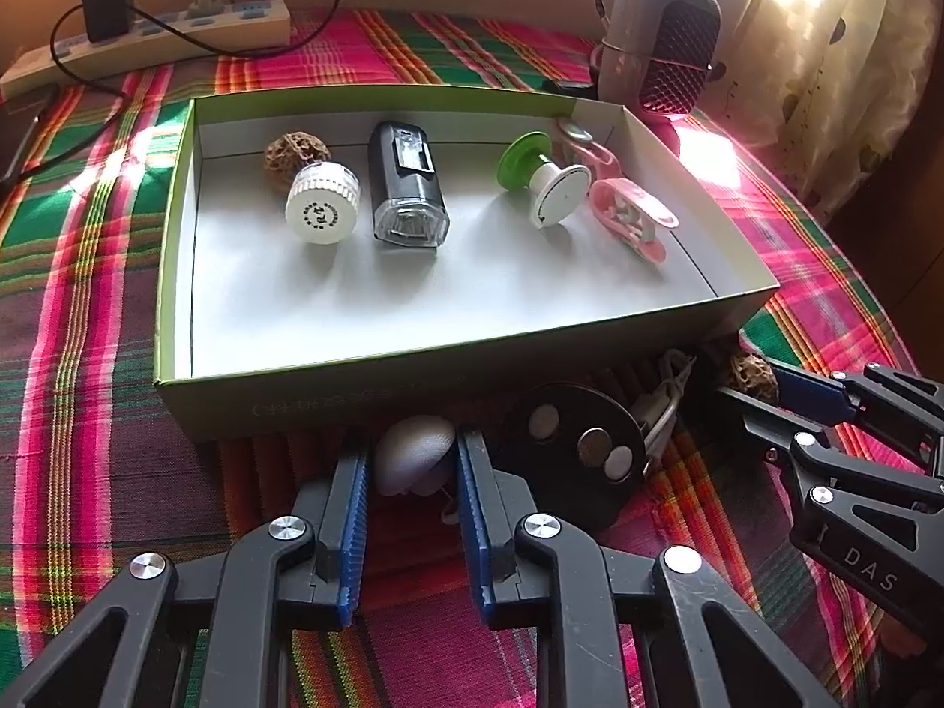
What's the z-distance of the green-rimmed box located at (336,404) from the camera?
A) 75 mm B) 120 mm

B

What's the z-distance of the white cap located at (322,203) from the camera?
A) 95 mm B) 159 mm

B

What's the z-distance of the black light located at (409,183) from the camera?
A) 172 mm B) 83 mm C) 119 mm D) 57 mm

A

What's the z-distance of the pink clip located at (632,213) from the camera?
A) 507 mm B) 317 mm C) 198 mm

C

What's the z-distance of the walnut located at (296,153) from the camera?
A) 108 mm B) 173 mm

B

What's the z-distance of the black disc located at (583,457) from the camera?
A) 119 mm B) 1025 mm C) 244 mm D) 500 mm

A

